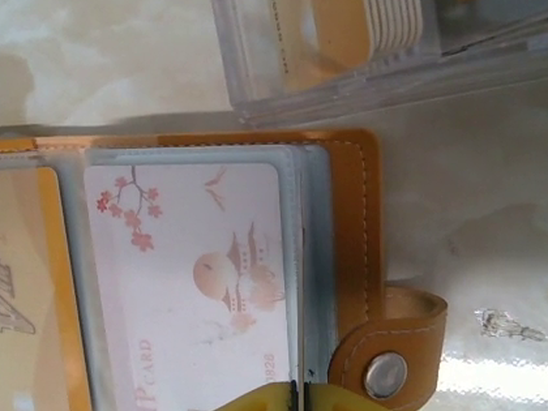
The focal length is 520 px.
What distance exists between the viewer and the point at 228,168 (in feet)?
0.414

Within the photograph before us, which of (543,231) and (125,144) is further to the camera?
(125,144)

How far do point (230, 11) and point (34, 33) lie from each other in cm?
6.2

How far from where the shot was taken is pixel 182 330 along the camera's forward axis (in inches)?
5.51

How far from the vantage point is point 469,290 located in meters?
0.125

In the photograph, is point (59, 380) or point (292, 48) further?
point (59, 380)

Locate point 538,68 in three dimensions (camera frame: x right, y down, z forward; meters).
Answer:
(0.059, -0.030, 0.111)

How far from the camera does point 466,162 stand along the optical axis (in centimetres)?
12.0

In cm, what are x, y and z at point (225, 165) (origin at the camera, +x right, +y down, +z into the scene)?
(-1.2, -1.0, 12.6)

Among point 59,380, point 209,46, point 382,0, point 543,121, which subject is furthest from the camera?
point 59,380

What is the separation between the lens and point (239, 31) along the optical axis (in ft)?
0.433

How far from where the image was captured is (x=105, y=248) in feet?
0.468

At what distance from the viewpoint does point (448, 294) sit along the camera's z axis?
12.7 centimetres

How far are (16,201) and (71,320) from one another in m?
0.039

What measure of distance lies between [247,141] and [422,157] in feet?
0.145

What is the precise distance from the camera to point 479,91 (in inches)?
4.57

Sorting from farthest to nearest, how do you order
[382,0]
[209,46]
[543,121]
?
[209,46] > [543,121] > [382,0]

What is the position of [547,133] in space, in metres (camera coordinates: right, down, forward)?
(0.062, -0.016, 0.113)

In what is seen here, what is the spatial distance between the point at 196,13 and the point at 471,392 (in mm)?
122

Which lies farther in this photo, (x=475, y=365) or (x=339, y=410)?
(x=475, y=365)

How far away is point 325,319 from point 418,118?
0.054 meters

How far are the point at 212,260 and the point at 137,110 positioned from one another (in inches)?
1.89

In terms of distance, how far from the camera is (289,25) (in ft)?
0.417
